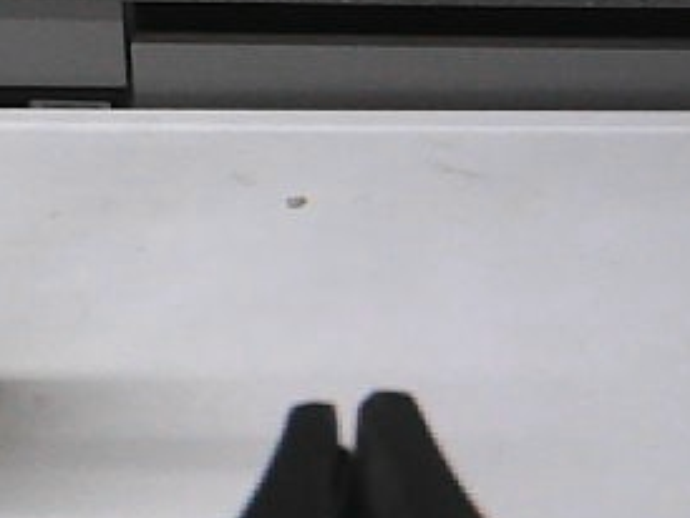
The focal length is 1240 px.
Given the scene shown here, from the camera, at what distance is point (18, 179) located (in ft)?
1.767

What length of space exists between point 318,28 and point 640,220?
18.7 cm

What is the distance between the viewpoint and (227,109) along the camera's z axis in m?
0.601

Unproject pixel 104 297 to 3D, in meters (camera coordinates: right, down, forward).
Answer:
(-0.089, 0.014, 0.463)

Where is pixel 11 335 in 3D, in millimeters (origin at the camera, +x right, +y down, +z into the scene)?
(-118, 27, 442)

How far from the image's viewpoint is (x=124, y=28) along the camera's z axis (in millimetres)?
588

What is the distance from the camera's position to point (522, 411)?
0.410 meters

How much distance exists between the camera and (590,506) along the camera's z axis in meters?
0.373

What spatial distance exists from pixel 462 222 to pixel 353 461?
1.364 ft

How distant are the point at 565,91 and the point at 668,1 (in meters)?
0.070

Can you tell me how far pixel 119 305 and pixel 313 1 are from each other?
0.612 ft

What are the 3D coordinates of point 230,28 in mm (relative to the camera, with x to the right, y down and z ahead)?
(-56, -112, 598)

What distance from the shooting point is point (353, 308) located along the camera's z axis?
0.459 meters

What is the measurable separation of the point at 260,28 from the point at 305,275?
17.3cm

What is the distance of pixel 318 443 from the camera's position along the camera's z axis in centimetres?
10.3

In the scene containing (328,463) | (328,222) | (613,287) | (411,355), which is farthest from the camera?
(328,222)

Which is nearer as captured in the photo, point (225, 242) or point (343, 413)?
point (343, 413)

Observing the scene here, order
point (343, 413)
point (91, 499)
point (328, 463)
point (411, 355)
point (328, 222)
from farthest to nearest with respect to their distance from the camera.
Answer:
point (328, 222)
point (411, 355)
point (343, 413)
point (91, 499)
point (328, 463)

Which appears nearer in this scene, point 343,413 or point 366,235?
point 343,413

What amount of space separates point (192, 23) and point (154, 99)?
0.138ft

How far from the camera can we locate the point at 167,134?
22.74 inches

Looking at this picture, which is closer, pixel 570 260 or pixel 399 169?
pixel 570 260

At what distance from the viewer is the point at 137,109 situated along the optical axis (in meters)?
0.599
